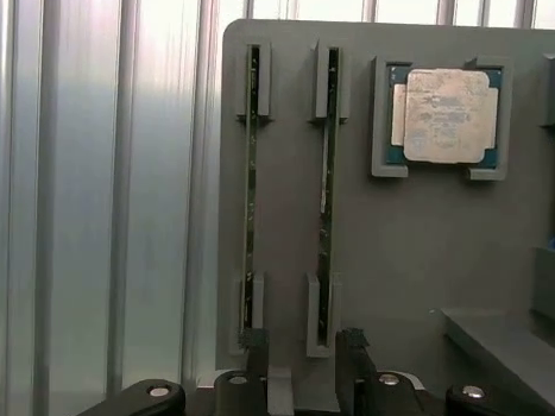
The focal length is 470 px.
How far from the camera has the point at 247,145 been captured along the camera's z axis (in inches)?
8.12

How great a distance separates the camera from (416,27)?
0.747 ft

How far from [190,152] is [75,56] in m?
0.08

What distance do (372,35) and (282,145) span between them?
0.229 feet

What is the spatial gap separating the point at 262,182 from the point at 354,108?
0.190 feet

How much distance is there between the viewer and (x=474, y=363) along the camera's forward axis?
0.24 metres

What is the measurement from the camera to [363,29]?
0.745 ft

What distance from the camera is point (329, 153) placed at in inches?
8.52

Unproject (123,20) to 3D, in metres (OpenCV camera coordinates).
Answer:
(-0.078, -0.094, 0.232)

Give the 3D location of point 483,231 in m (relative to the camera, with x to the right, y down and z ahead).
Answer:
(0.103, 0.012, 0.236)

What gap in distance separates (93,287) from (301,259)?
4.31 inches

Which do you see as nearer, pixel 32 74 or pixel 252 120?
pixel 252 120

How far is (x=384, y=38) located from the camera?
22.7 centimetres

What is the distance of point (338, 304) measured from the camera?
0.726ft

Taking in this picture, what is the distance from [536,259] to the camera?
0.24 metres

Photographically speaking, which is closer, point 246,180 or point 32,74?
point 246,180

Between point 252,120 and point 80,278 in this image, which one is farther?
point 80,278

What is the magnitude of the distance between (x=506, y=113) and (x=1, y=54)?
25.1 centimetres

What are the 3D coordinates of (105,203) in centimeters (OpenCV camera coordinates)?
(-8.9, -0.2, 23.9)

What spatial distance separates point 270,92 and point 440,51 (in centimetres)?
8.8

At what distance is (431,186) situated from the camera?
23.3 cm
